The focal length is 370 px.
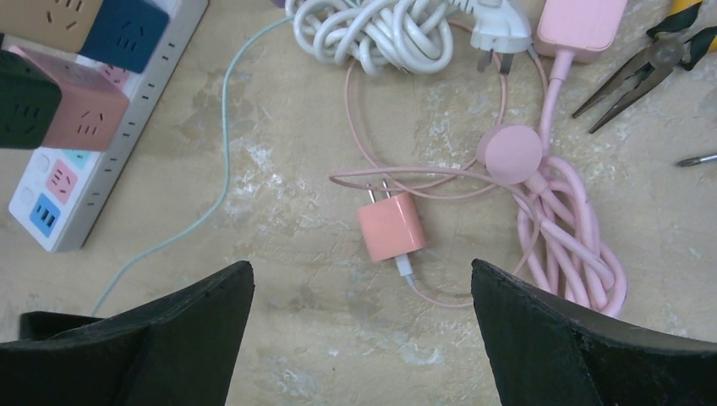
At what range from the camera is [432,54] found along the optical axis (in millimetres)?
245

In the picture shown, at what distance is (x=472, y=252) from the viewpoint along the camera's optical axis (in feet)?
0.90

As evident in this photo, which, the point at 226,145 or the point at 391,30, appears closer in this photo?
the point at 391,30

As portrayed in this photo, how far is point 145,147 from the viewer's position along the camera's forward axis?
1.194 ft

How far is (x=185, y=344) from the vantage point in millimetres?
91

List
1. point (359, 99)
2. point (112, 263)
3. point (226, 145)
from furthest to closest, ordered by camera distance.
point (112, 263) → point (226, 145) → point (359, 99)

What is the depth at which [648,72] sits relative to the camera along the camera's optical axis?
23.0 cm

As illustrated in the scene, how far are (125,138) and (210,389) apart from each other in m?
0.33

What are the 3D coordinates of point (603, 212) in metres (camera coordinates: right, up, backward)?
(0.162, -0.003, -0.248)

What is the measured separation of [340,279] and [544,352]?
231mm

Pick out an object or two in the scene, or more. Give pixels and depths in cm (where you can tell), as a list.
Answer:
- coiled pink cable (580, 246)
- white socket strip (84, 169): 34.8 cm
- pink charger (390, 227): 26.6 cm

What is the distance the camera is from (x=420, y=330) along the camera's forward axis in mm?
290

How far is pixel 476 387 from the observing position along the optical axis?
28.0cm

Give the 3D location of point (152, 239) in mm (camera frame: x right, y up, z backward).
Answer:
(-214, -32, -367)

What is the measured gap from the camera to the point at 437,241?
0.28 metres

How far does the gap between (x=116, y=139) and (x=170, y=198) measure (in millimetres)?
72

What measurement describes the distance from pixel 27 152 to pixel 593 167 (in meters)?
0.57

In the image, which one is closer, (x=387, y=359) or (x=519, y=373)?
(x=519, y=373)
